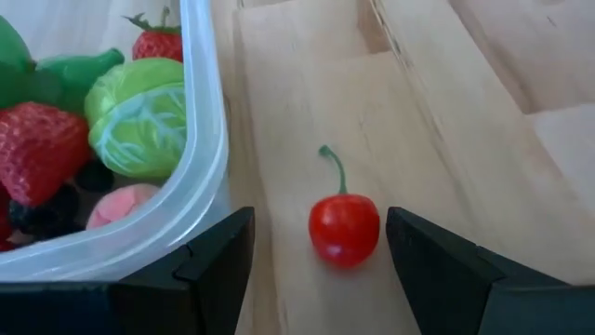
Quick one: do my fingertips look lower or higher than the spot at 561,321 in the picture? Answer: Higher.
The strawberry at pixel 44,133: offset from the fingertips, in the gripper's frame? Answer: Left 0.100 metres; up 0.032 metres; forward 0.006 metres.
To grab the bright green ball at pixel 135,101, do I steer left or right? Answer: Left.
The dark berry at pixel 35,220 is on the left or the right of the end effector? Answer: Left.
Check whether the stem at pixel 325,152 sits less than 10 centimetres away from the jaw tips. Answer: Yes.
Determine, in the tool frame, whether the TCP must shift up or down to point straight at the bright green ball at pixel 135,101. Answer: Up.
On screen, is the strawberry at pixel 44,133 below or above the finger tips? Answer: Above.
